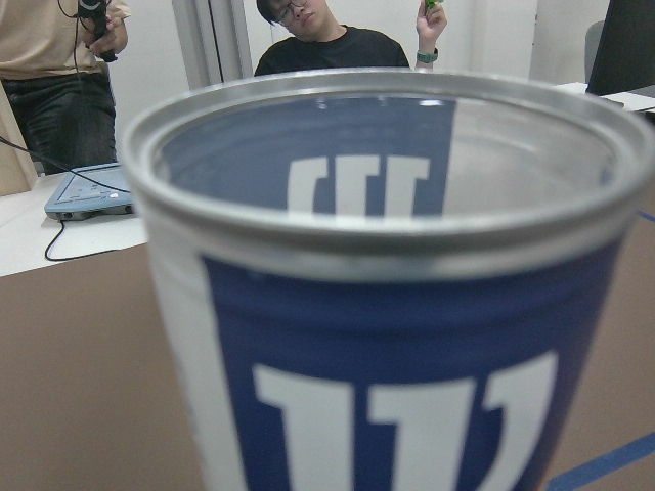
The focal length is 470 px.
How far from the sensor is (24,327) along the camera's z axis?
41.3 centimetres

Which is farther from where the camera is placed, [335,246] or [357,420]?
[357,420]

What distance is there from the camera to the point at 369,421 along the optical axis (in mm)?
134

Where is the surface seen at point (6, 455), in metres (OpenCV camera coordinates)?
(-0.203, 0.132, 0.298)

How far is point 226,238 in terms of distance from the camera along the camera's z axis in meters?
0.11

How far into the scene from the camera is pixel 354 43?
146.0 centimetres

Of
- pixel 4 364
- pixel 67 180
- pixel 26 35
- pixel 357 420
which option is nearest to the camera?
pixel 357 420

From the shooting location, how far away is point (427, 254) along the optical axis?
0.12m

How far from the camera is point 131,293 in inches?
17.63

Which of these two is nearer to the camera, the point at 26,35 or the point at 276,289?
the point at 276,289

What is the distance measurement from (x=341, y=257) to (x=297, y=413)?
51mm

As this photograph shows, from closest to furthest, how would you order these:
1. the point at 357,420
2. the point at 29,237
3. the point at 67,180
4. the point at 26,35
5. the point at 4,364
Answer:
the point at 357,420 < the point at 4,364 < the point at 29,237 < the point at 67,180 < the point at 26,35

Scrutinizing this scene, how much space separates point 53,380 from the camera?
354 mm

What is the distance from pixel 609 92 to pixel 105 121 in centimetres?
123.9

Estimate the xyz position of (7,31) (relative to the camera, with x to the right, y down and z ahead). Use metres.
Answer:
(-0.860, -0.582, 1.267)

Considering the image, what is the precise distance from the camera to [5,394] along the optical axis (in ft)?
1.13

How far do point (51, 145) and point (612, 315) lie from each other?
1.31 metres

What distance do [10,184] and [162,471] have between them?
0.96m

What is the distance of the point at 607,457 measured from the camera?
0.874ft

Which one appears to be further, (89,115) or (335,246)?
(89,115)

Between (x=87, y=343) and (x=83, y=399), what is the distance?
0.216 ft

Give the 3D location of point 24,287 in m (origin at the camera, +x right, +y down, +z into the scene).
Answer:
(-0.300, 0.040, 0.469)

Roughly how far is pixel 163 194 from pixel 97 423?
25.8 centimetres
